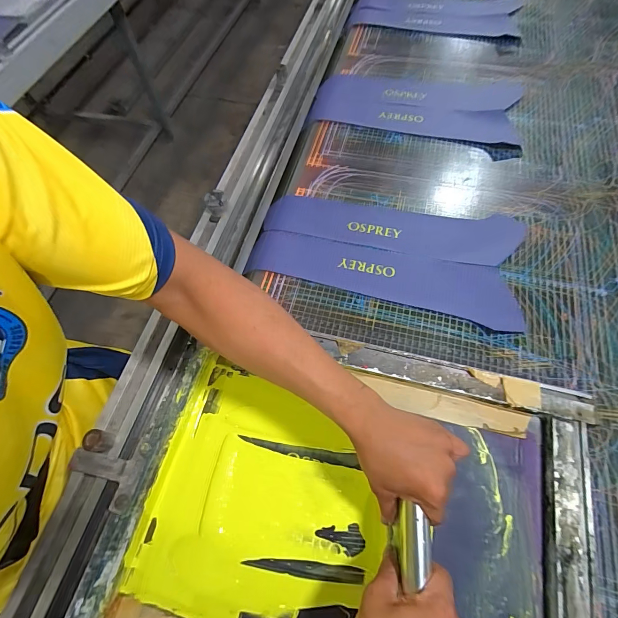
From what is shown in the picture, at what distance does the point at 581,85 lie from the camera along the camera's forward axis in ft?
2.50

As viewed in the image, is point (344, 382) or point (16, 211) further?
point (344, 382)

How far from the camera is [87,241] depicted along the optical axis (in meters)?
0.22

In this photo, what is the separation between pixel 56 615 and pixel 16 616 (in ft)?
0.22

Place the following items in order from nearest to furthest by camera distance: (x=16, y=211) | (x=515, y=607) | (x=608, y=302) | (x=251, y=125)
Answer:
(x=16, y=211) → (x=515, y=607) → (x=608, y=302) → (x=251, y=125)

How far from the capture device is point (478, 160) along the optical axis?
67.2 centimetres

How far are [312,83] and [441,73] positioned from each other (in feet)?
1.00

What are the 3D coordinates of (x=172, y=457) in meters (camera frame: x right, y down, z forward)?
(-0.181, 0.197, 0.453)

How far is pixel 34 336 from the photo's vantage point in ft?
0.84

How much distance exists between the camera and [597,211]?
0.59 m

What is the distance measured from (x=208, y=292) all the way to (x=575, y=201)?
0.67 meters

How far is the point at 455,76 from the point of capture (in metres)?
0.80

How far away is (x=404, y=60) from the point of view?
2.791 feet

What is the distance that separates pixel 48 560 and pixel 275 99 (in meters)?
0.93

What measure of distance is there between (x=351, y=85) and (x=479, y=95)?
0.952ft

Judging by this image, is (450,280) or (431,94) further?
(431,94)

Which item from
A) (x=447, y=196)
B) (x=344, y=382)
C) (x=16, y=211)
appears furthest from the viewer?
(x=447, y=196)

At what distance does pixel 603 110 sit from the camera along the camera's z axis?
708 mm

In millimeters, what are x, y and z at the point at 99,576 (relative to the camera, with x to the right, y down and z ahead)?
(-233, 299, 381)

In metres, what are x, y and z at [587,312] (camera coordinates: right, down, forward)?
(0.418, 0.005, 0.513)

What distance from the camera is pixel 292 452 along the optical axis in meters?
0.45

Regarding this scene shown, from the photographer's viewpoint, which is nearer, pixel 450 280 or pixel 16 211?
pixel 16 211

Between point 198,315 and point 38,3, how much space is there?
1.54 metres
